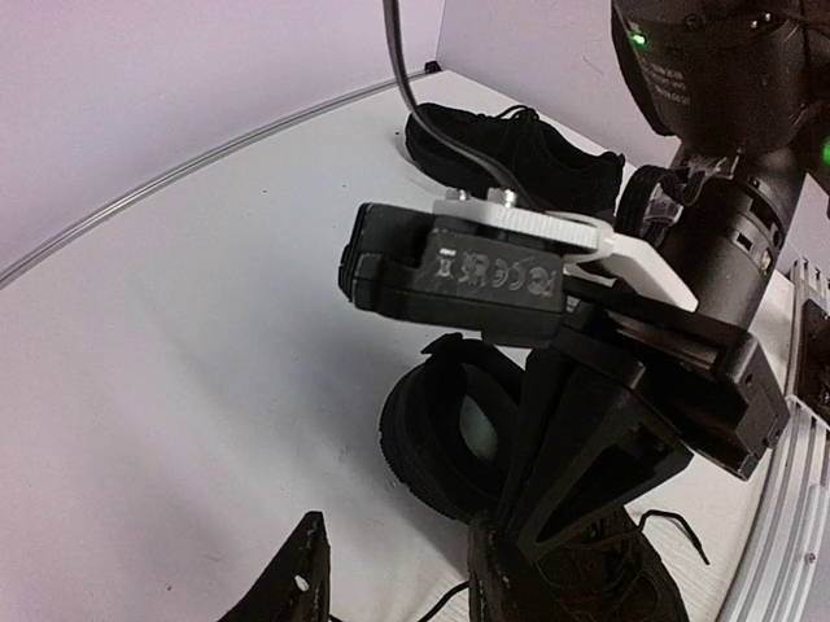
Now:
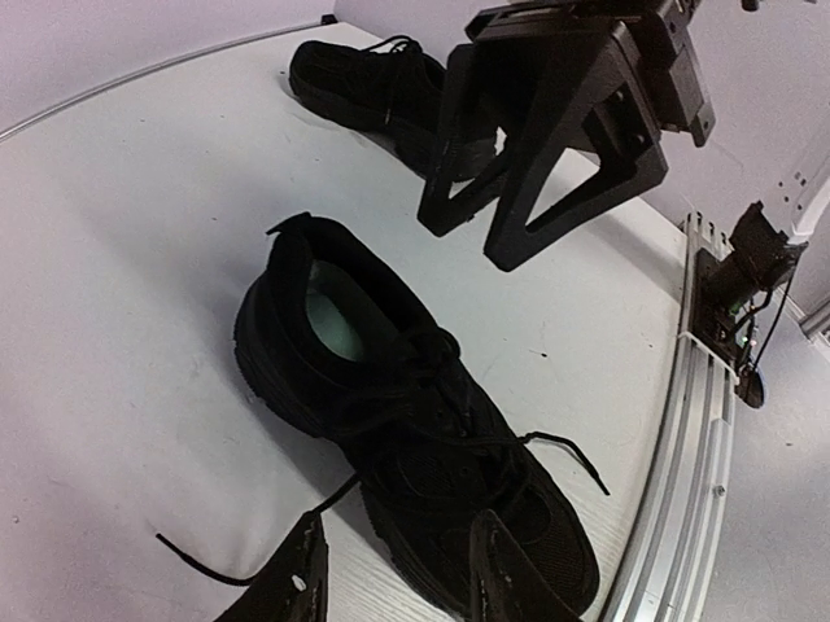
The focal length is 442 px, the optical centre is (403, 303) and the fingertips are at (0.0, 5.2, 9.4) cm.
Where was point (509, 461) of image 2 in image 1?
[627, 553]
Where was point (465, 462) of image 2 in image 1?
[592, 558]
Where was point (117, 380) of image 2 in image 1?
[266, 464]
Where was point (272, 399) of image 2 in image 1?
[417, 487]
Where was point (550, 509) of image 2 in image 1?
[657, 591]
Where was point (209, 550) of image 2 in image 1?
[355, 619]
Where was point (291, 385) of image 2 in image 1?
[440, 485]
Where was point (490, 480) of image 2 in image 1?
[611, 571]
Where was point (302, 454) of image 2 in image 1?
[442, 535]
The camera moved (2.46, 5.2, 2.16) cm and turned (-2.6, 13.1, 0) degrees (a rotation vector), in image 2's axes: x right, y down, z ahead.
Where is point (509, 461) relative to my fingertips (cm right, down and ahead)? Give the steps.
Same point in image 1: (627, 553)
Lens distortion: too large to triangulate
Depth by eye ≈ 20.7 cm
Right of the camera ≈ 5.3 cm
Down from the camera ≈ 7.9 cm
Offset = (right, down, depth) − fingertips = (5.3, 7.9, 20.7) − (0.0, 5.2, 9.4) = (5.3, 2.7, 11.3) cm
Is that point where the fingertips would close? no
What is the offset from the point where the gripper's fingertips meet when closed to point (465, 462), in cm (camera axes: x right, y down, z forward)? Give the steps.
Same point in image 1: (592, 558)
Lens distortion: too large to triangulate
Depth by eye ≈ 19.6 cm
Right of the camera ≈ 2.9 cm
Down from the camera ≈ 7.5 cm
Offset = (right, down, depth) − fingertips = (2.9, 7.5, 19.6) − (0.0, 5.2, 9.4) = (2.9, 2.3, 10.2) cm
Is that point where the fingertips would close? no
